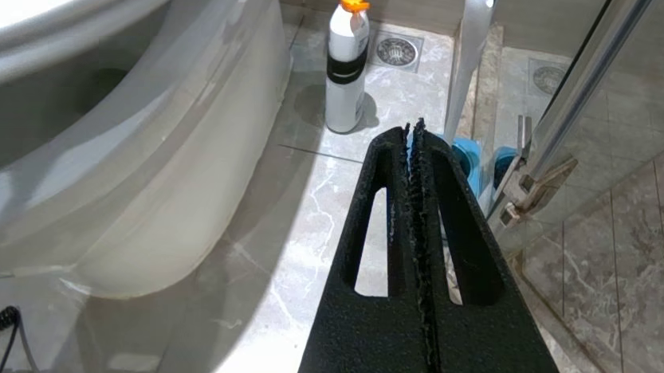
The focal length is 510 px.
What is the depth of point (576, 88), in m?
0.359
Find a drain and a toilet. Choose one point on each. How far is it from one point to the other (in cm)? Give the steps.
Drain: pixel (394, 51), depth ≈ 90.7 cm
Toilet: pixel (64, 84), depth ≈ 60.0 cm
Gap across the image ≈ 42.9 cm
Depth gap = 90.7 − 60.0 = 30.7 cm
Distance = √(gap across the image² + depth gap²) = √(42.9² + 30.7²) = 52.8 cm
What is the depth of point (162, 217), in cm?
52.9
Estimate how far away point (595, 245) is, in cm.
68.7
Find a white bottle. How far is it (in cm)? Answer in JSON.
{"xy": [348, 23], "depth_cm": 65.0}
